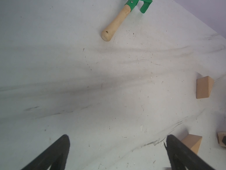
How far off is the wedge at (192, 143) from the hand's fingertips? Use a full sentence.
The separation between the fingertips and the wedge at (192, 143) measures 7.8 inches.

